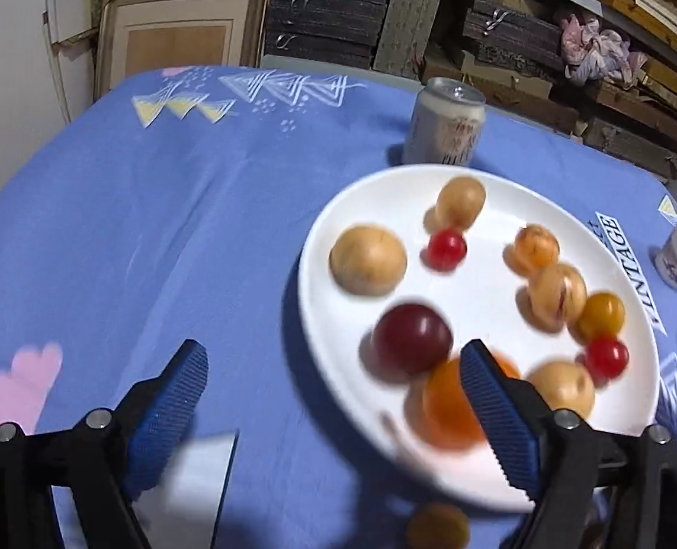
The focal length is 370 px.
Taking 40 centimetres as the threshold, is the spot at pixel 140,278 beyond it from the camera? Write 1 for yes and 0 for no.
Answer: 0
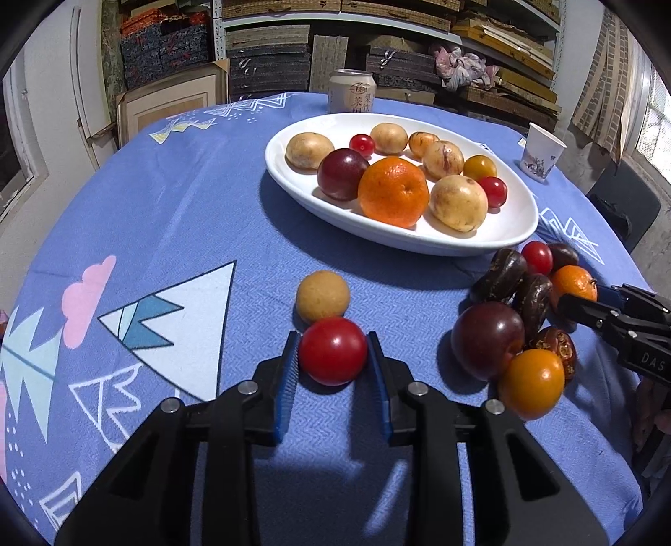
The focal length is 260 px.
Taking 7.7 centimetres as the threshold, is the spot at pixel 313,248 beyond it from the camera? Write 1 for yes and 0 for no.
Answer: 1
